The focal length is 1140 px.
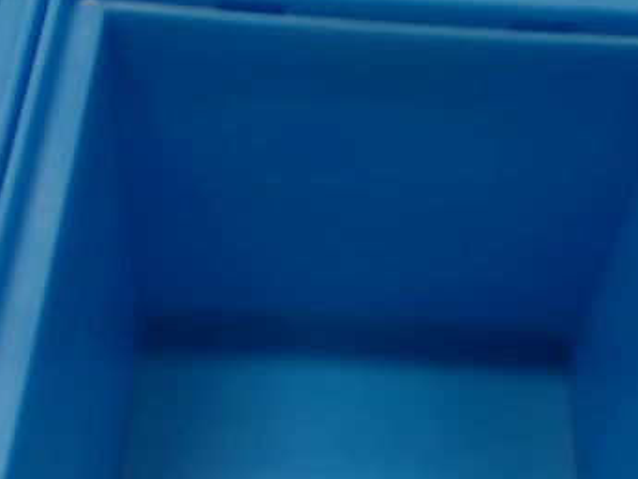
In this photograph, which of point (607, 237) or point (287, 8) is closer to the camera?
point (287, 8)

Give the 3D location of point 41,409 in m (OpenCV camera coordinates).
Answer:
(-0.053, 0.033, 0.218)

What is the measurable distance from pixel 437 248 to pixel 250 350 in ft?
0.221

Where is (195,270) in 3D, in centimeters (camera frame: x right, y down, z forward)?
(-3.6, 0.9, 33.2)

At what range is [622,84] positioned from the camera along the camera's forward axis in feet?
0.909

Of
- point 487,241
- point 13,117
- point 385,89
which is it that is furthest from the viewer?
point 487,241

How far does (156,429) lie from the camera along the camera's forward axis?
32.9cm

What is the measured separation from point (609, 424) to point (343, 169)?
99 mm

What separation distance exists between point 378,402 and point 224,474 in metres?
0.052

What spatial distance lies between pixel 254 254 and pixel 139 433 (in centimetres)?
6.2

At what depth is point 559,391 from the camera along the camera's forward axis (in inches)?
13.68

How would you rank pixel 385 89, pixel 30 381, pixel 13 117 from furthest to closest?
pixel 385 89
pixel 13 117
pixel 30 381

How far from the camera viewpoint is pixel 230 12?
266 millimetres

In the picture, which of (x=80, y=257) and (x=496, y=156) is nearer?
(x=80, y=257)

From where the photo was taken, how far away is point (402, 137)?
0.956ft

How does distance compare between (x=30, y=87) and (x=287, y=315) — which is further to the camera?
(x=287, y=315)

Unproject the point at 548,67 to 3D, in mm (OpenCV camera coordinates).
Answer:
(54, -41, 273)

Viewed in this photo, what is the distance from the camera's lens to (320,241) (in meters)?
0.322

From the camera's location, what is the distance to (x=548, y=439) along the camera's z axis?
0.337 m

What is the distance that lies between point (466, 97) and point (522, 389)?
0.107 m

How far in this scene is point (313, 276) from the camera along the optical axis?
1.098 feet

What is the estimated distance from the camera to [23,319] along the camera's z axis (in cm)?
21.1

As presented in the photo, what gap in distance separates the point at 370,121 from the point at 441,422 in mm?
102
